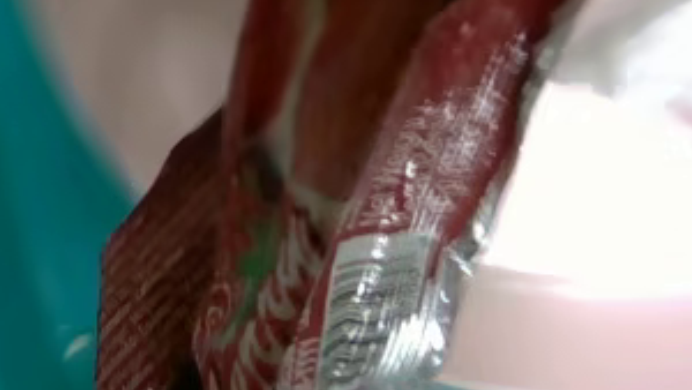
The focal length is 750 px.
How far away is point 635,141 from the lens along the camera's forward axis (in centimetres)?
14.5

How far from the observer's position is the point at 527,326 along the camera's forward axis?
15.7 cm

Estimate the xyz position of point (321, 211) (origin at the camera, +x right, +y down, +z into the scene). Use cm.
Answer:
(-0.3, 0.2, 8.0)

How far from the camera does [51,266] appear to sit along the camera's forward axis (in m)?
0.17

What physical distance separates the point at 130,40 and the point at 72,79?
12 millimetres

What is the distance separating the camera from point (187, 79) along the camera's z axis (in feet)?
0.43

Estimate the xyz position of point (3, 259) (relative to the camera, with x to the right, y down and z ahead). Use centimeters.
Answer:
(-7.5, 1.5, 15.7)

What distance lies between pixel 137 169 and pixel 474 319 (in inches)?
2.86

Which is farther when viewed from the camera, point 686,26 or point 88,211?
point 88,211

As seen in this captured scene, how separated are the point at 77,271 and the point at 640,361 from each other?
0.12 m

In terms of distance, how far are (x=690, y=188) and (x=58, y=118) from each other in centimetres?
12.2

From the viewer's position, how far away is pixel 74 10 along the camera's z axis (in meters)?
0.11

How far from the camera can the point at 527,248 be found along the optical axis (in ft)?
0.51

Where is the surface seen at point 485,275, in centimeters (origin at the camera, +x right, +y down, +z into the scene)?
(2.7, 1.6, 16.1)

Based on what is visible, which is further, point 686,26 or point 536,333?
point 536,333

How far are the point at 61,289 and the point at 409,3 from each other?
0.12m

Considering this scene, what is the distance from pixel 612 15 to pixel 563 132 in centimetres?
2.3

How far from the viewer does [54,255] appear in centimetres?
16.4

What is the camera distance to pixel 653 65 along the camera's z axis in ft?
0.45

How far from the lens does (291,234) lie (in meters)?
0.08
